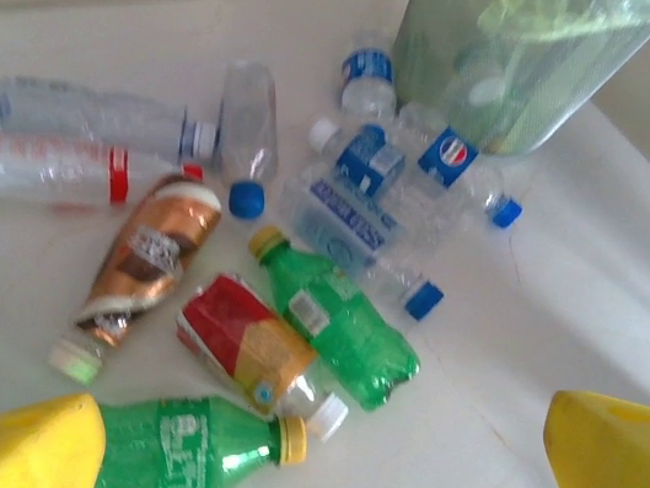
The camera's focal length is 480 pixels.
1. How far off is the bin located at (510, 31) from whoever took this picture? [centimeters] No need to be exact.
It's about 40 cm away.
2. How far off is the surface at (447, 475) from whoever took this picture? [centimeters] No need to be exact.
It's about 36 cm away.
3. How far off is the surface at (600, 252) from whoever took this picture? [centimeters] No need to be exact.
It's about 53 cm away.
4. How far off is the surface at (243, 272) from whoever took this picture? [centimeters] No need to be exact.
It's about 41 cm away.
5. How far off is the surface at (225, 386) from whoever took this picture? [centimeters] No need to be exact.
It's about 36 cm away.
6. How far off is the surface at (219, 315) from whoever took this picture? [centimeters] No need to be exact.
It's about 32 cm away.
